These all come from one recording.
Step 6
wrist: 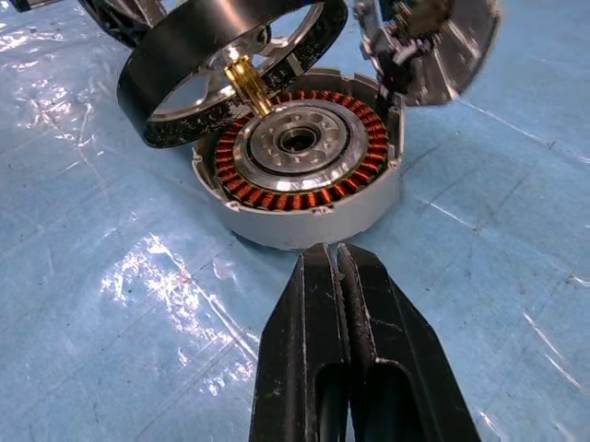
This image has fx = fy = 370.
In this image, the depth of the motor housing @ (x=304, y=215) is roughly 0.13 meters.
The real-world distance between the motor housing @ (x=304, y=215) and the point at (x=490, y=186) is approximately 0.10 meters.
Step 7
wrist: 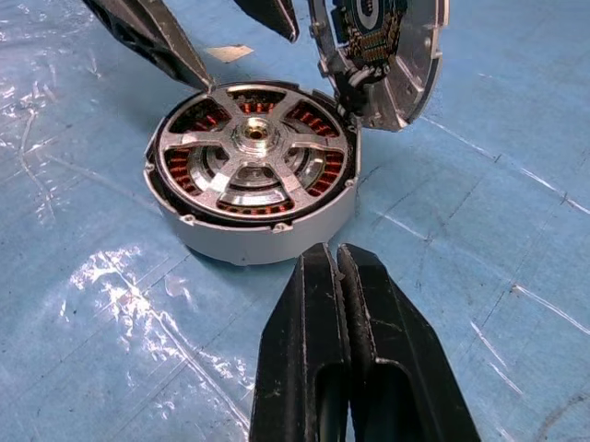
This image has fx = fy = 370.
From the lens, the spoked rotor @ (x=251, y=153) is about 0.15 meters away.
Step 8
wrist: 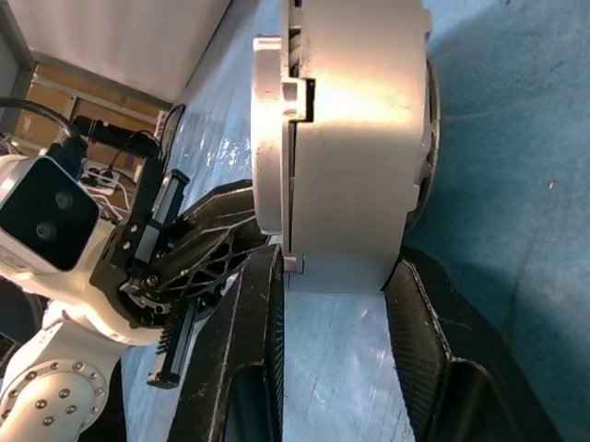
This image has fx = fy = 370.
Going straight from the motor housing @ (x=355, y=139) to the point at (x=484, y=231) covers 0.05 meters.
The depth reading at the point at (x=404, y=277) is 0.08 meters.
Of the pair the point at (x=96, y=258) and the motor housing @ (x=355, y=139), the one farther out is the point at (x=96, y=258).
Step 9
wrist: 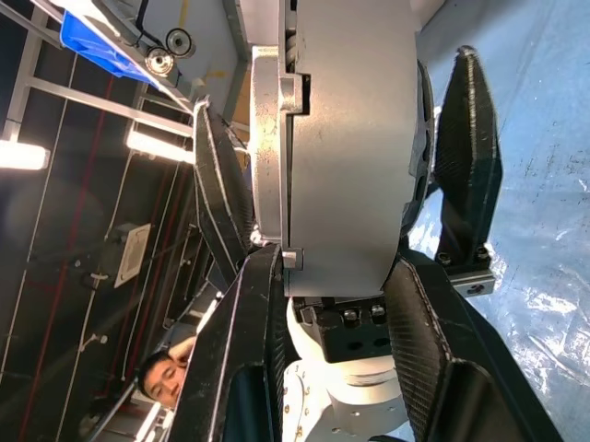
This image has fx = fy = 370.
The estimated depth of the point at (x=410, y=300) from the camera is 0.07 meters.
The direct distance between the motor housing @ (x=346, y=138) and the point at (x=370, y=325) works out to 0.07 meters.
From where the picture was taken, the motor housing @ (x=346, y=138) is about 0.07 meters away.
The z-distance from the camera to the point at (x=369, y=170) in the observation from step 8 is 0.07 meters.
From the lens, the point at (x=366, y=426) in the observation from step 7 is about 0.06 meters away.
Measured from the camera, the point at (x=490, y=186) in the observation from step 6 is 0.17 meters away.
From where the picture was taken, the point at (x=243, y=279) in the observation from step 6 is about 0.15 meters away.
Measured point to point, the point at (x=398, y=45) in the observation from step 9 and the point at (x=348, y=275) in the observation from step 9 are 0.05 meters apart.
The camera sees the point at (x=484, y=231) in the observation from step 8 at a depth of 0.09 meters.
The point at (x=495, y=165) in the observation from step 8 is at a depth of 0.10 meters.
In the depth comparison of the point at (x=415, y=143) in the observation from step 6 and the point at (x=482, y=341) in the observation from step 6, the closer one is the point at (x=482, y=341) in the observation from step 6.
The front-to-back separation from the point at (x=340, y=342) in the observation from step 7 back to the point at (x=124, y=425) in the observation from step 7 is 0.06 meters.
